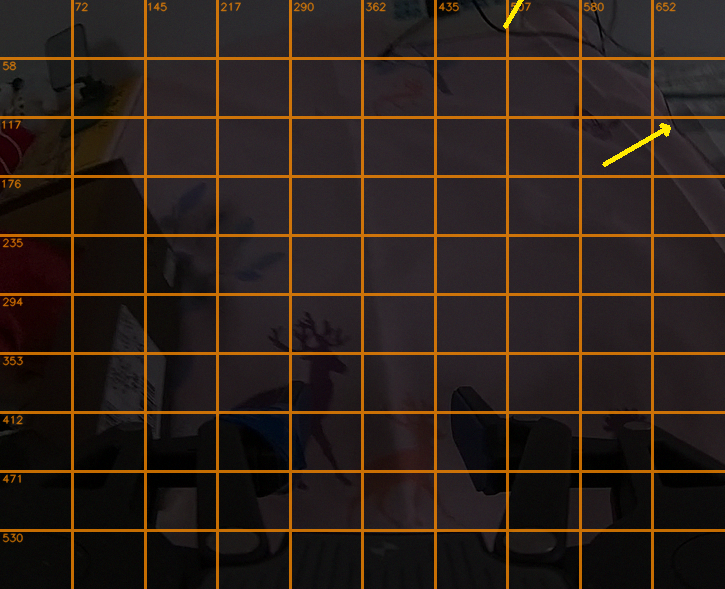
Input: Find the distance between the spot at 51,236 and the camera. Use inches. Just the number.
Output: 13.2
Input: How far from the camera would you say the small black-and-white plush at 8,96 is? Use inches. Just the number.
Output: 22.2
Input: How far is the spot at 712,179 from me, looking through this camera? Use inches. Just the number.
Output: 13.1
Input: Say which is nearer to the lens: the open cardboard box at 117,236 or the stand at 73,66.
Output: open cardboard box
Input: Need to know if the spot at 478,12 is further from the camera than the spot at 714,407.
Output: Yes
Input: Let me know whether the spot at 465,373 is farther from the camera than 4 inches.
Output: Yes
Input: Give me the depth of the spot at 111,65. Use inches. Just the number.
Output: 24.6
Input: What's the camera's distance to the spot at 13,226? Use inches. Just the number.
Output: 12.7
